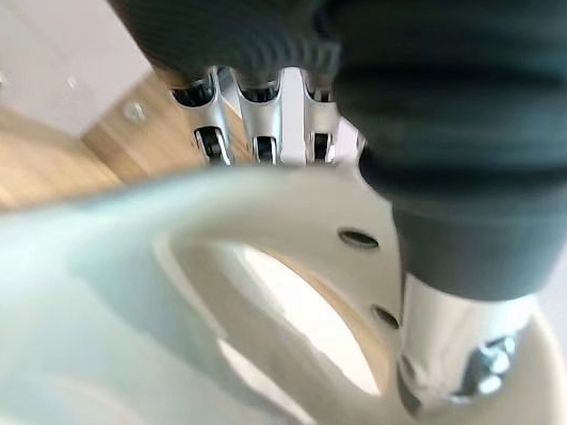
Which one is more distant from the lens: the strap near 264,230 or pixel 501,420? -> The strap near 264,230 is farther.
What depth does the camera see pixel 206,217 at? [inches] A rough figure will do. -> Pixel 206,217 sits about 5 inches away.
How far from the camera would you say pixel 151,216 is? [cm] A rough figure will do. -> Roughly 13 centimetres from the viewpoint.
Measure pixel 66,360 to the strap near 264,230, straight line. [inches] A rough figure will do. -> approx 3 inches
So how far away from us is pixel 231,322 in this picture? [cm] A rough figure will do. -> About 14 centimetres.
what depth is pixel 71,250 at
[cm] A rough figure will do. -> 11 centimetres, roughly.
